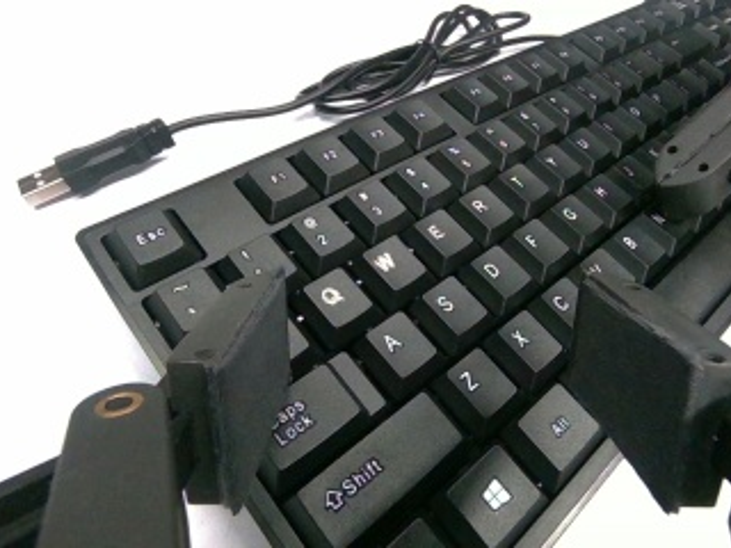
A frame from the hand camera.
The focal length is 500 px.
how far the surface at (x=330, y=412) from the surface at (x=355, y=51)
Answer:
176 millimeters
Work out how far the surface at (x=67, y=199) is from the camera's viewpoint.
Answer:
157 millimeters
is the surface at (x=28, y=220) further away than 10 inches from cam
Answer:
No
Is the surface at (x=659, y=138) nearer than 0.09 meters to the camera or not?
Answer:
No
